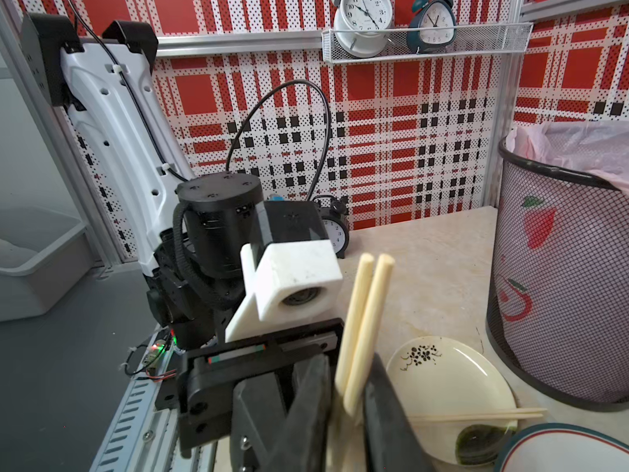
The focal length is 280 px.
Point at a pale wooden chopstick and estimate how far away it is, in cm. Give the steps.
Position in the image: (362, 280)
Edge pixels: (337, 392), (369, 253)
Apparent size = sqrt((369 - 337)^2 + (392 - 253)^2) = 143 px
Physical size: about 3.9 cm
Distance = focal length * physical size / apparent size = 280 * 3.9 / 143 = 7.6 cm
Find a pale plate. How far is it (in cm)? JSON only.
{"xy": [445, 380], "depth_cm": 37.0}
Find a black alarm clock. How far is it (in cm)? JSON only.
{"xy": [335, 213], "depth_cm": 60.1}
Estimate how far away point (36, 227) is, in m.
0.60
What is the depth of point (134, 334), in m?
0.46
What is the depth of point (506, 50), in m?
0.61
